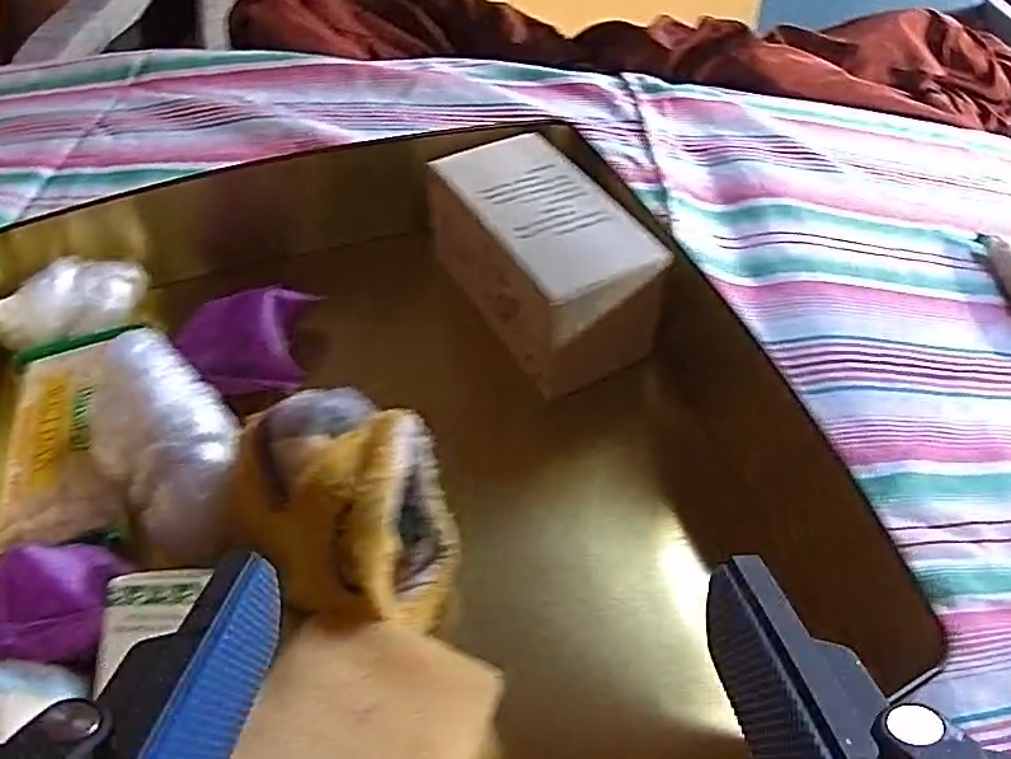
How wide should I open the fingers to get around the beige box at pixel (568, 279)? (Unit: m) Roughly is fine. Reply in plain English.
The beige box at pixel (568, 279) is approximately 0.07 m in width.

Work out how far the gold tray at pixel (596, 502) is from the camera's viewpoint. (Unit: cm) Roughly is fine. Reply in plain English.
The depth of the gold tray at pixel (596, 502) is 26 cm.

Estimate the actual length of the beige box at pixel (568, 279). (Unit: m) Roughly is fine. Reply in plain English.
Along its longest axis, the beige box at pixel (568, 279) measures 0.11 m.

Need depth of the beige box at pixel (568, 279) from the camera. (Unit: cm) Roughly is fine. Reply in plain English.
In this image, the depth of the beige box at pixel (568, 279) is roughly 26 cm.

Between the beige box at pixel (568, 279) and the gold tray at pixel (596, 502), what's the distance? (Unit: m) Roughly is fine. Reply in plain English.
A string stretched from the beige box at pixel (568, 279) to the gold tray at pixel (596, 502) would measure 0.08 m.

